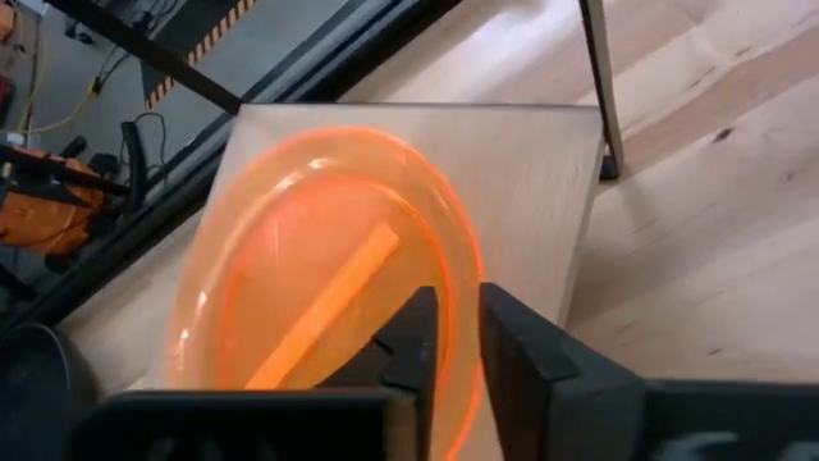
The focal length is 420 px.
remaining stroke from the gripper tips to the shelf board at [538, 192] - 4 centimeters.
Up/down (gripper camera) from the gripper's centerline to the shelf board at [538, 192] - Up.
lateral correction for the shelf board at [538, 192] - Right: 3 centimeters.
